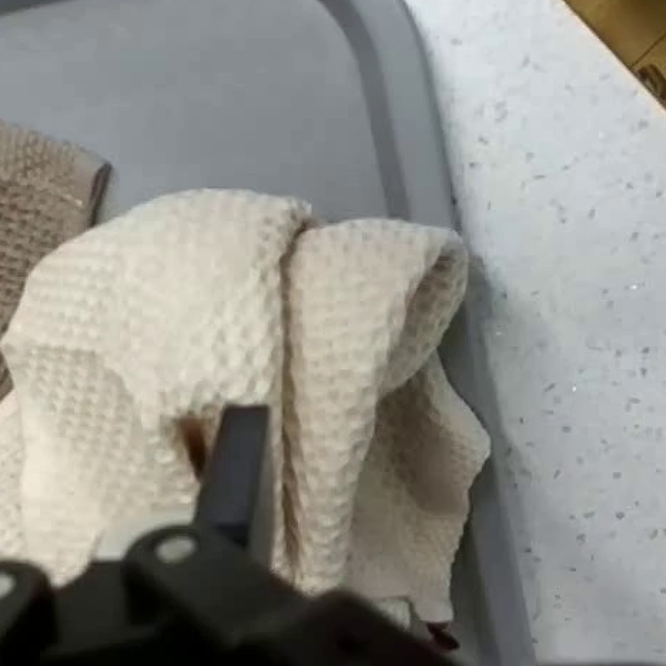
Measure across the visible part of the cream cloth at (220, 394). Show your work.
Actual span ≈ 13.0 cm
Endpoints: (11, 372), (478, 422)
Span in the image = √((478 - 11)² + (422 - 372)²) = 470 px
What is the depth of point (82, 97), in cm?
31.3
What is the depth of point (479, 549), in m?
0.328
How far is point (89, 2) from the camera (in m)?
0.302
